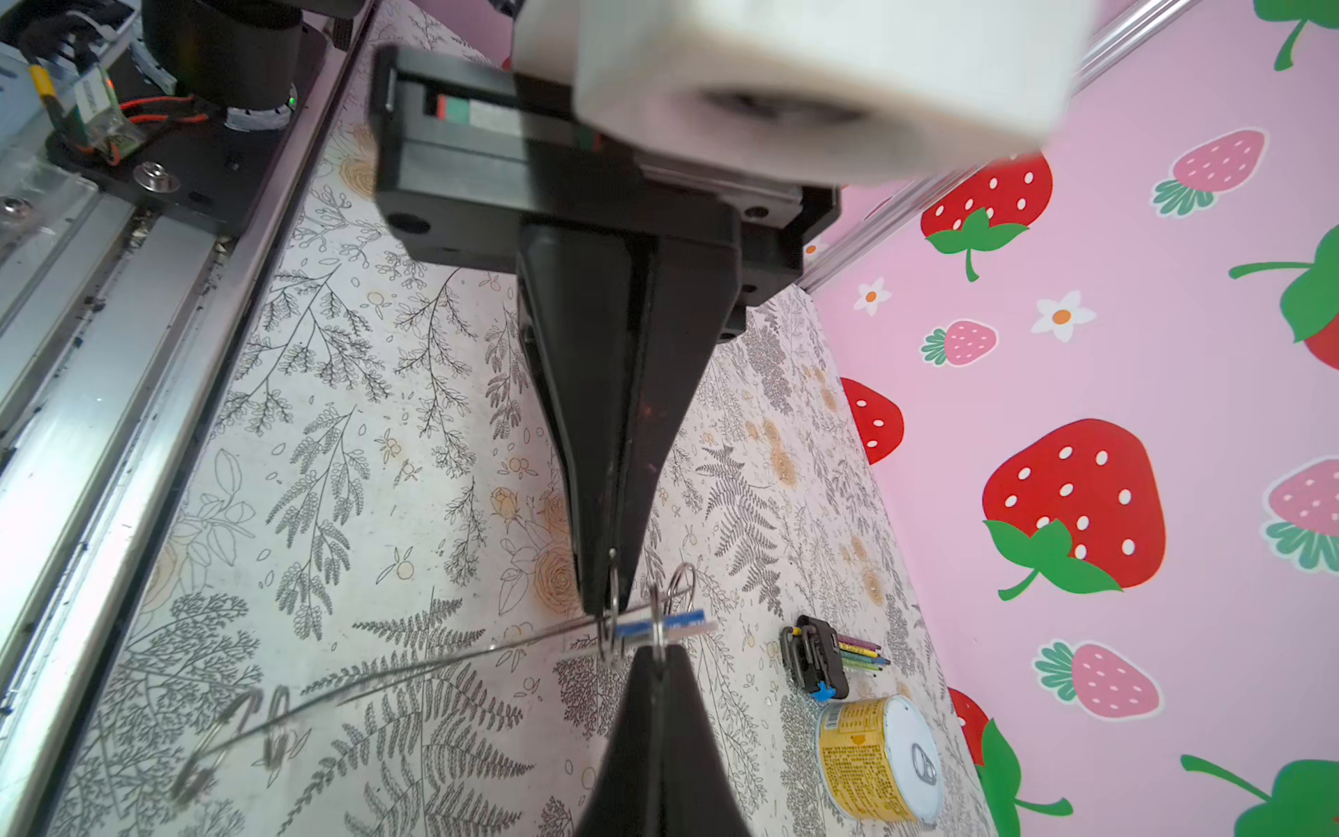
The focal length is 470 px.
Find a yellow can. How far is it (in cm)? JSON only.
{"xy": [881, 771], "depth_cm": 33.5}
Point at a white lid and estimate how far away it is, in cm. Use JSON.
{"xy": [909, 739], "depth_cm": 35.7}
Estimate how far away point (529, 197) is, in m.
0.09
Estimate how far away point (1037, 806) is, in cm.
50.6
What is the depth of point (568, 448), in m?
0.10
